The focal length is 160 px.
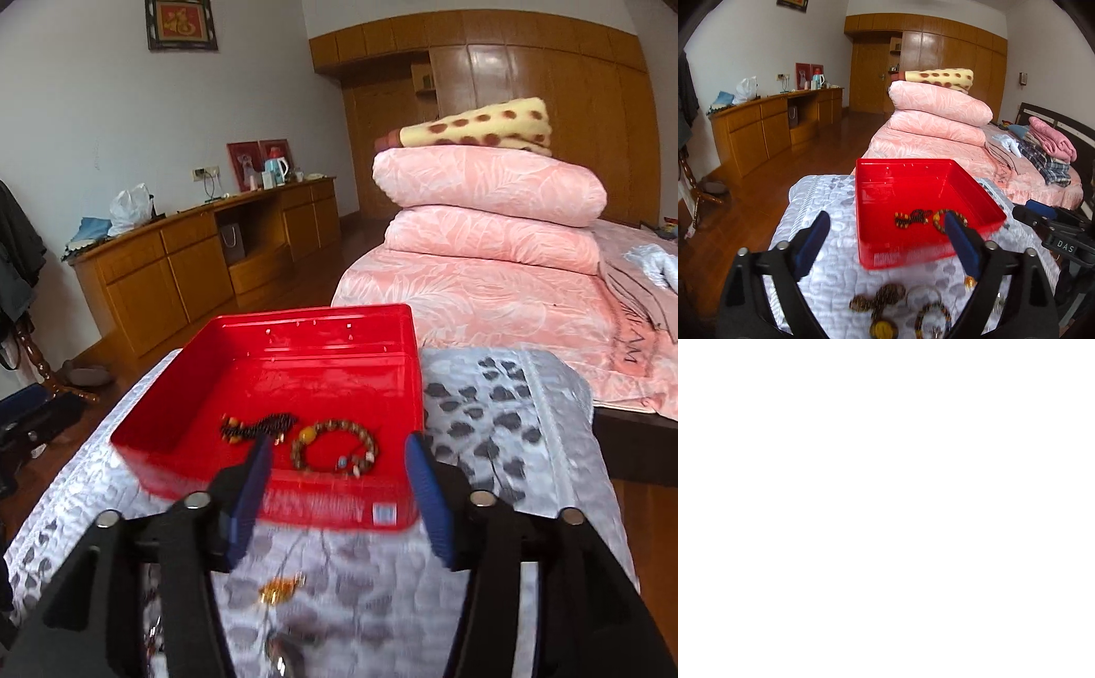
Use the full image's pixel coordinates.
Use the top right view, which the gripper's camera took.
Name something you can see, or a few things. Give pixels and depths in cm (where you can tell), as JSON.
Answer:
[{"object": "thin ring bangle", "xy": [922, 293]}, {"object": "cloth", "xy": [823, 198], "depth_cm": 31.9}, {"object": "brown bead bracelet", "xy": [936, 220]}, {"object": "wooden sideboard", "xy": [764, 125], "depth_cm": 110.8}, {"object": "dark beaded bracelet", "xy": [912, 218]}, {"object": "red plastic box", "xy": [865, 198], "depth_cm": 33.6}]

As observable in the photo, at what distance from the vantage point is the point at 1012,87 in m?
2.122

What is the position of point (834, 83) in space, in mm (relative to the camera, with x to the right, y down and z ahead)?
(-1141, -1871, 2919)

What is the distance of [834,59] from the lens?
262.0 cm

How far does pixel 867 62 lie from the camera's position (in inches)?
128.39

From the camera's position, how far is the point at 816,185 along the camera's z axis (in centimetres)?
35.8

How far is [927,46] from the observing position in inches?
96.88

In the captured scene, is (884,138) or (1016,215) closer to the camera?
(1016,215)

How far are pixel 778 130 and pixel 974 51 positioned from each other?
3.714 m

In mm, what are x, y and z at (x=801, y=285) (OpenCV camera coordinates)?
(-118, 156, 155)

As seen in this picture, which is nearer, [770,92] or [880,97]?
[770,92]

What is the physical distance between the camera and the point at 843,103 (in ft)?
11.673

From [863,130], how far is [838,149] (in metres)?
0.839

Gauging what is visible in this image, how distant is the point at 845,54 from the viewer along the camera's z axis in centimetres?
294.9

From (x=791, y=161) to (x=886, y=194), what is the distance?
1.405 meters

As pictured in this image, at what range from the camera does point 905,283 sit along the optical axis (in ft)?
0.604

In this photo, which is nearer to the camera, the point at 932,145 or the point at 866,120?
the point at 932,145

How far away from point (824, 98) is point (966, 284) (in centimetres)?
247.5
